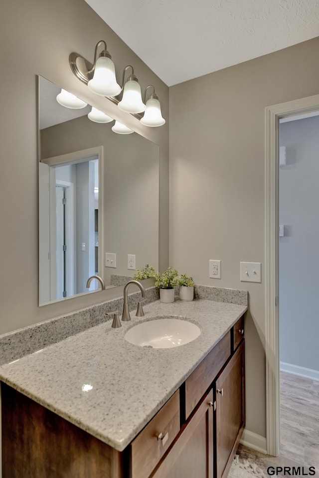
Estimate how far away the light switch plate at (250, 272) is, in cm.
160.5
